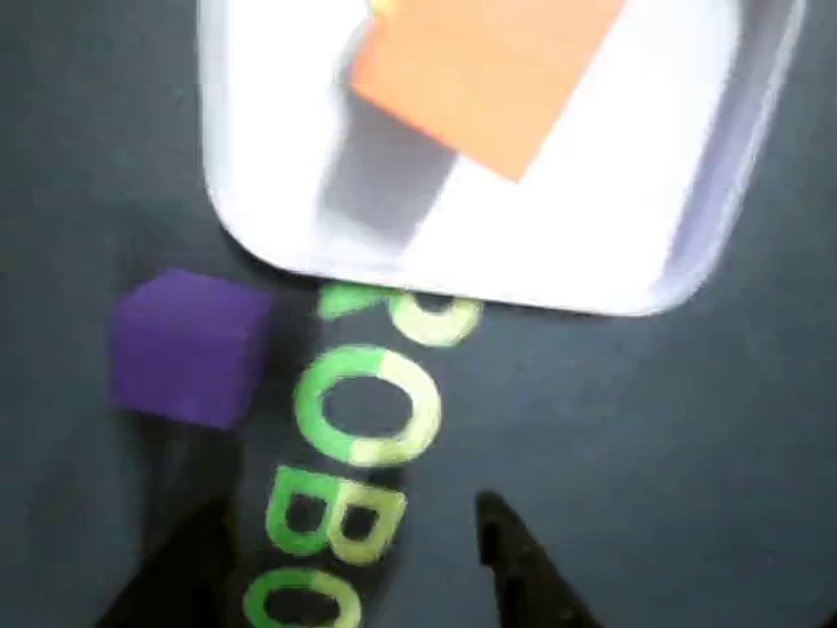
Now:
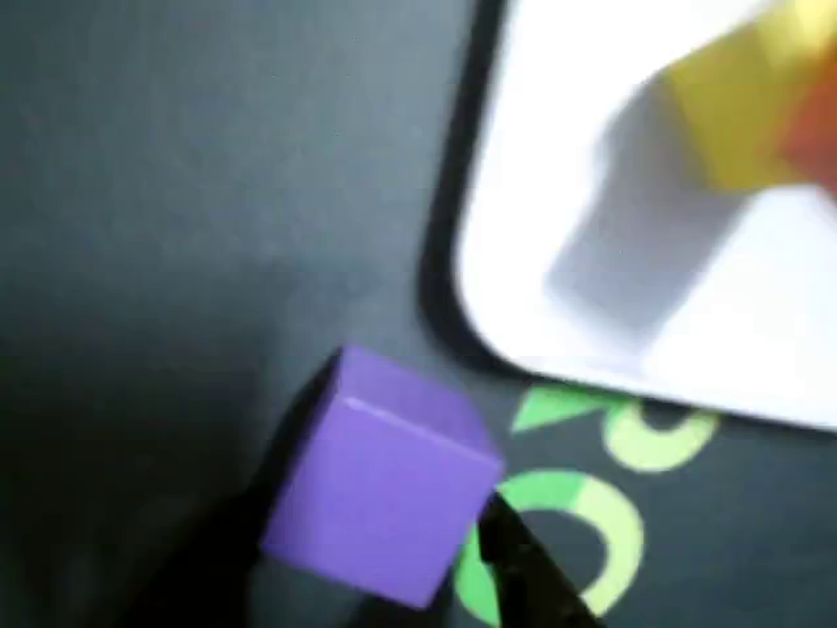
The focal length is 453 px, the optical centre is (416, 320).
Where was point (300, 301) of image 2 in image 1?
[132, 234]
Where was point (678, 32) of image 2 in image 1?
out of view
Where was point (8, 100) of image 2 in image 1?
out of view
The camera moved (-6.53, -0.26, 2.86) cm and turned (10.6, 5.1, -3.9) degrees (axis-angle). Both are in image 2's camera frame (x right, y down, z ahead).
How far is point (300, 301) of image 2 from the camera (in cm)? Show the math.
Match in image 1: (132, 234)
Lens distortion: small
With the camera's turn undone = (132, 234) rotated by (-10.6, -5.1, 3.9) degrees = (84, 295)
Shift in x = 84 - 300 = -216 px
Pixels from centre = 84 - 416 = -332 px
Depth = (focal length × move right - pixels from centre × move ahead) / shift = (453 × (-6.53) - (-332) × 2.86) / (-216) = (-2958.09 - (-949.52)) / (-216) = -2008.57 / (-216) = 9.3 cm
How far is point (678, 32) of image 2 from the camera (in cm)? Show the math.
Match in image 1: out of view, so can't triangulate
Depth by eye ≈ 8.9 cm
